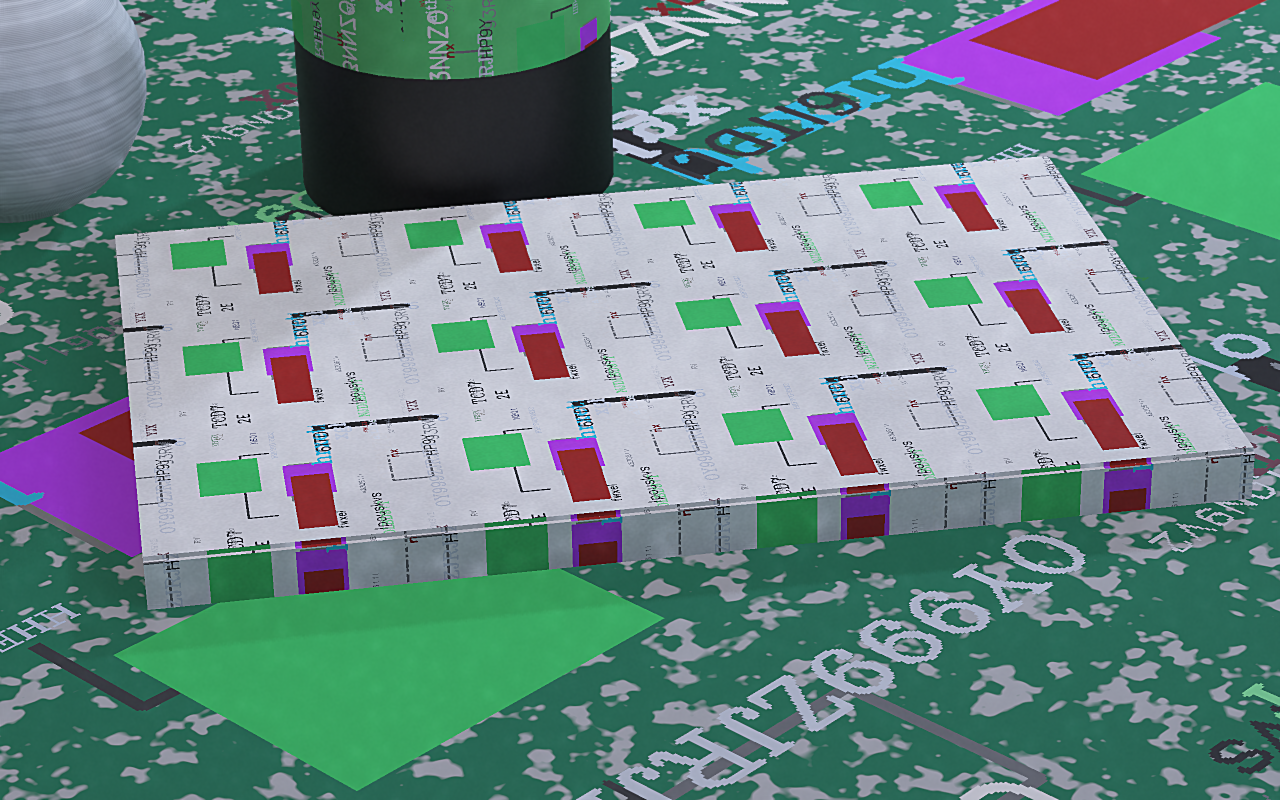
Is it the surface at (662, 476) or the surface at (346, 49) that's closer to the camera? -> the surface at (662, 476)
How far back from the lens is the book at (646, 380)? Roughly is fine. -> 713 mm
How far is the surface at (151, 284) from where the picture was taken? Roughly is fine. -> 758 mm
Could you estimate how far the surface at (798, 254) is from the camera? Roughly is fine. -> 767 mm
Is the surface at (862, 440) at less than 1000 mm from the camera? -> yes
